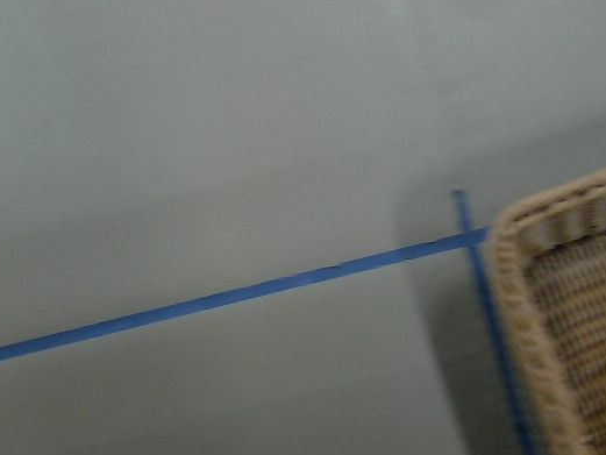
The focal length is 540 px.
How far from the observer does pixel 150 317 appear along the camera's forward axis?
39.6cm

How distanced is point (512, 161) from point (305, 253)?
16.6cm

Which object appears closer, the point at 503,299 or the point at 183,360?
the point at 503,299

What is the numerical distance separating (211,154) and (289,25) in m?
0.112

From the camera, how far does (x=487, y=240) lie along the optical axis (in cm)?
39.4

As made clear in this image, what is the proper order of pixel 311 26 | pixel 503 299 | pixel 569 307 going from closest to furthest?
pixel 503 299 < pixel 569 307 < pixel 311 26

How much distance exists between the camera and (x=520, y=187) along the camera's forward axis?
0.398m

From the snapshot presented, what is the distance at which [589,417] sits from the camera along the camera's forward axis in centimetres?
37.6

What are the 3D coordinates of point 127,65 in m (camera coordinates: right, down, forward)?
(-0.130, -0.120, 0.404)

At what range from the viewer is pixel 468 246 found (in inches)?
15.49

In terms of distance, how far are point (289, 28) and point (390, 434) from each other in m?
0.306

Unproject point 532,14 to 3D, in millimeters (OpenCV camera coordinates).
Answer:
(170, -158, 407)

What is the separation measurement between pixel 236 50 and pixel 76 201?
0.163 metres

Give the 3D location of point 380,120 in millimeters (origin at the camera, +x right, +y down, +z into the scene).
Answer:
(57, -79, 402)

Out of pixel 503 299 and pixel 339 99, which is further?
pixel 339 99

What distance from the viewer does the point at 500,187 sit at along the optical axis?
0.398 m

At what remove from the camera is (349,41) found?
406mm

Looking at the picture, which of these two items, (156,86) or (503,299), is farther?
(156,86)

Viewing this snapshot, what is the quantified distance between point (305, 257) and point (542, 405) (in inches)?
7.14

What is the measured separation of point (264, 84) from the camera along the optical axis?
0.404 metres

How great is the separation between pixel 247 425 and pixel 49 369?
0.151 metres

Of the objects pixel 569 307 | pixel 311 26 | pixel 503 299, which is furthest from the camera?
pixel 311 26

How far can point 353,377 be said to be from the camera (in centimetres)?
39.0
